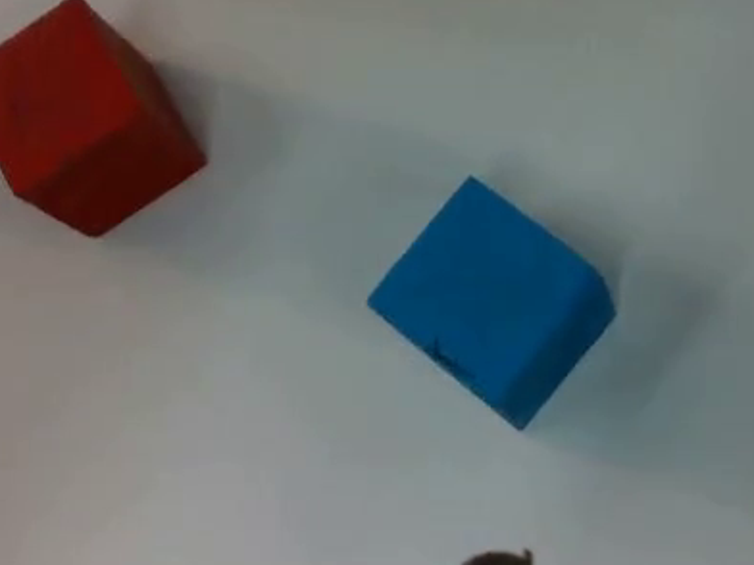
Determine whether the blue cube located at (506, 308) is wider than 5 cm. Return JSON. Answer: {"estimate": true}
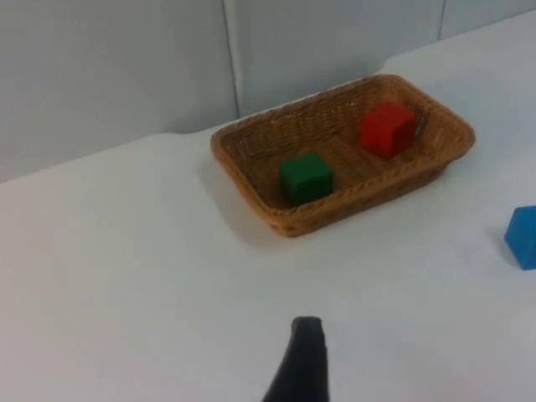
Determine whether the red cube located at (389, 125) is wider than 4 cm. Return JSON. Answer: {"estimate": true}
